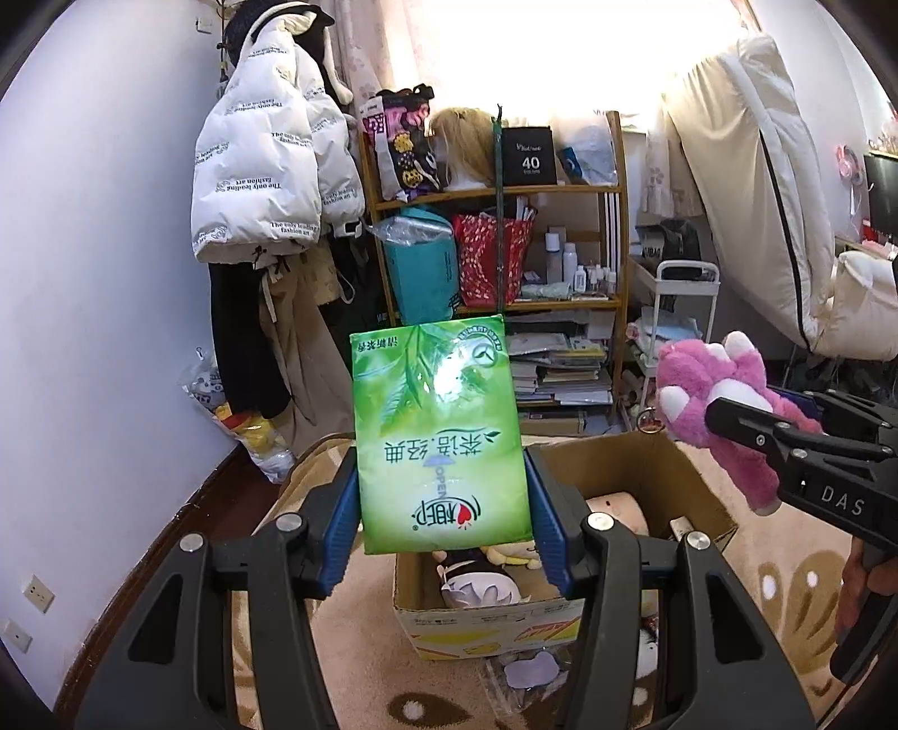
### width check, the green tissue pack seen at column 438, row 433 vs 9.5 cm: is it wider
no

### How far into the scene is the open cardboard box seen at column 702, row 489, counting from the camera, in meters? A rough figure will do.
0.21 m

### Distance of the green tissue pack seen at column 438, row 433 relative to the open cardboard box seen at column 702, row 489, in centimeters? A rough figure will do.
25 cm

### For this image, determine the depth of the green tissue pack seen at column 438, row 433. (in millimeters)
99 mm

